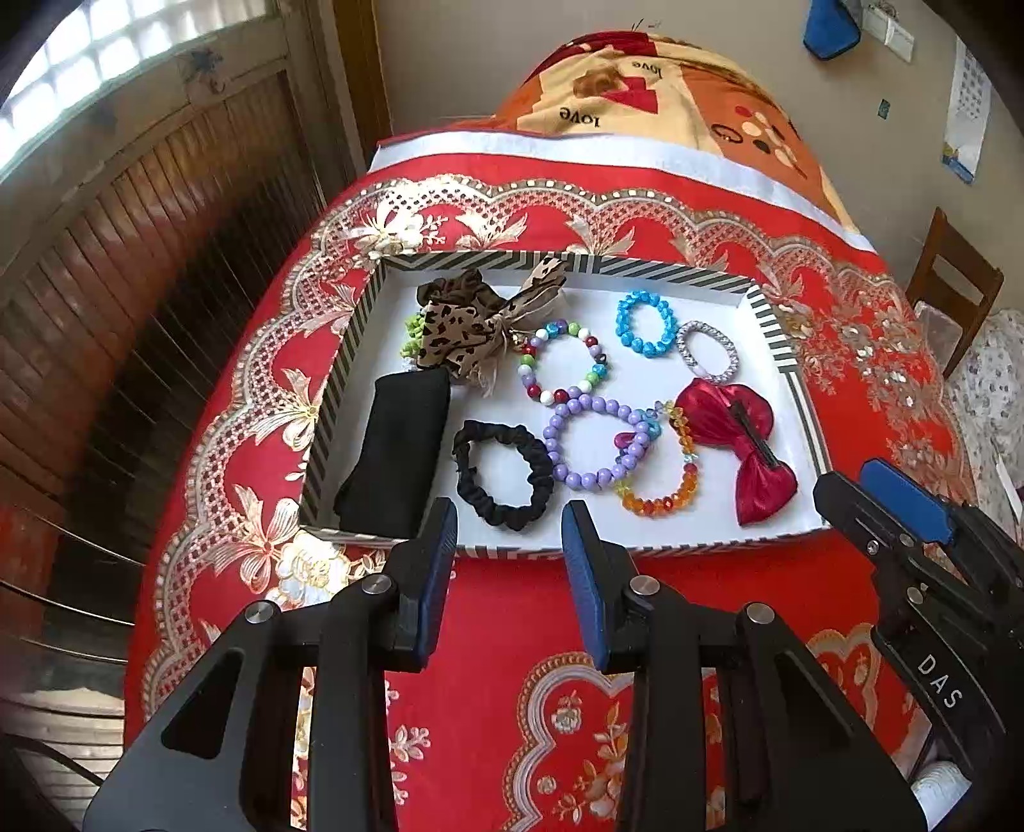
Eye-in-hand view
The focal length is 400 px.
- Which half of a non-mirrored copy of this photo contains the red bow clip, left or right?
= right
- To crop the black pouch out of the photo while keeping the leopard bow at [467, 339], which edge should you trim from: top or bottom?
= bottom
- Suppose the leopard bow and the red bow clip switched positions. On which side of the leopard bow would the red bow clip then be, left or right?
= left
